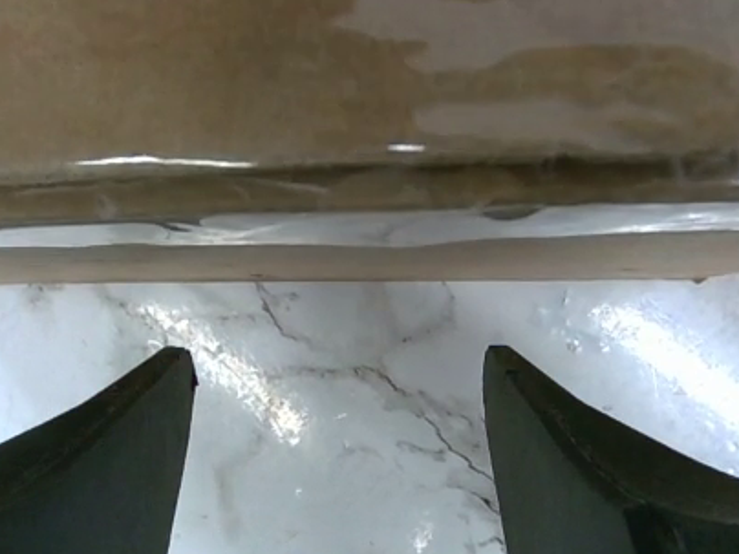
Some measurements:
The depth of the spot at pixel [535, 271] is 22cm.
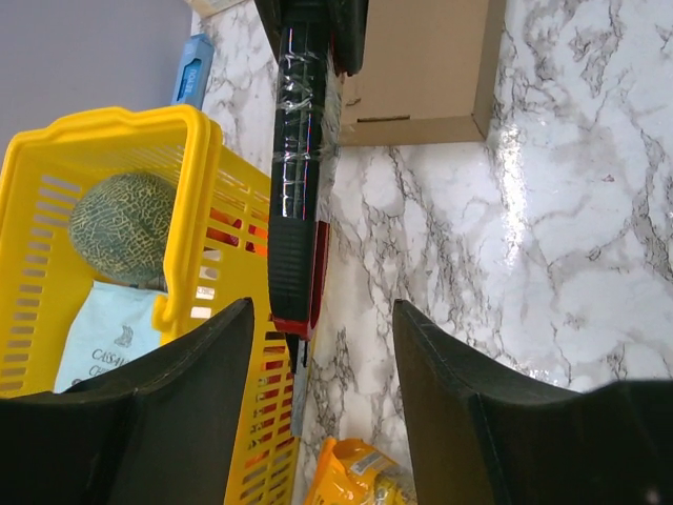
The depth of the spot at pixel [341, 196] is 51cm.
